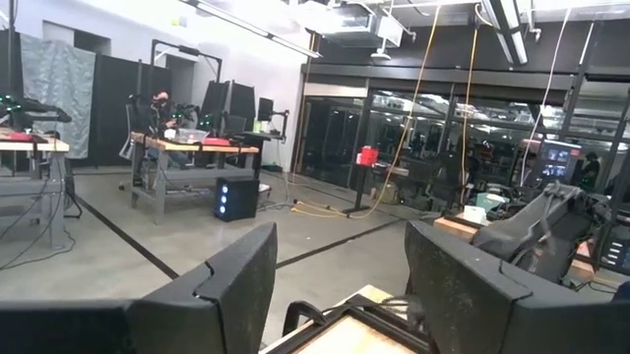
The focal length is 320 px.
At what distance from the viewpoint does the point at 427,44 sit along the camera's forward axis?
4.822 metres

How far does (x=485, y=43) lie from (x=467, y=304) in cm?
524.1

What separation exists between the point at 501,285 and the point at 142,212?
13.955 ft

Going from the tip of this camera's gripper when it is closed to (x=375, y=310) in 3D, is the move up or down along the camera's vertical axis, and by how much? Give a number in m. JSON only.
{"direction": "down", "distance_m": 0.319}

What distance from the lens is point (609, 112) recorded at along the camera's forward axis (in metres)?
3.717

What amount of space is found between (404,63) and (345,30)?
106.2 cm

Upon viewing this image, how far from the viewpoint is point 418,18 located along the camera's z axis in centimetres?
470.7

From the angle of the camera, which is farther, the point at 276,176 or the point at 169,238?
the point at 276,176

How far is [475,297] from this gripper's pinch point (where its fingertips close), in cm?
4.8

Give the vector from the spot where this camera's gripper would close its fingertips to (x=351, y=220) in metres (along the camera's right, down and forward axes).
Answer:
(0.499, 0.572, 4.545)

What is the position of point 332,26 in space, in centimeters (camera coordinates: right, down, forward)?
(23.7, -240.2, 493.5)

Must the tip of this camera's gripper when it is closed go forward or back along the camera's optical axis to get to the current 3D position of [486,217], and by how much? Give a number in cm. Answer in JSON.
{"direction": "forward", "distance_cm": 182.3}

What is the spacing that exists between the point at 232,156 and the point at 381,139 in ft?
8.083

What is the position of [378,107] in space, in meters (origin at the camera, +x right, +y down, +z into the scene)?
(1.031, -1.219, 5.344)

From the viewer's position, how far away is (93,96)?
4.517 meters

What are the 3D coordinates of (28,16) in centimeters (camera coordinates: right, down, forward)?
(-368.4, -209.4, 403.0)

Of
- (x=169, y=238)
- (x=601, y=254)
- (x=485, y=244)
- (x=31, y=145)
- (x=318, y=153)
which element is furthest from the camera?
(x=318, y=153)

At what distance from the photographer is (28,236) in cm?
272.0

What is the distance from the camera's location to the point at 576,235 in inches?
21.92

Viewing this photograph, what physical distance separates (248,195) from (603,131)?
436.0cm

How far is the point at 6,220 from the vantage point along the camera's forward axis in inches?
113.08

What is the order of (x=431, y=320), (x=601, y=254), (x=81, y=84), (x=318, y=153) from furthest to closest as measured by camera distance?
1. (x=318, y=153)
2. (x=81, y=84)
3. (x=601, y=254)
4. (x=431, y=320)

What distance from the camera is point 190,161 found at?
398.7 cm

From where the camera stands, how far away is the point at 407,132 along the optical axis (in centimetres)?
503.3

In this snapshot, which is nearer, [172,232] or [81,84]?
[172,232]

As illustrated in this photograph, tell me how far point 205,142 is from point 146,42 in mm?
2387

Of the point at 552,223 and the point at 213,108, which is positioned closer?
the point at 552,223
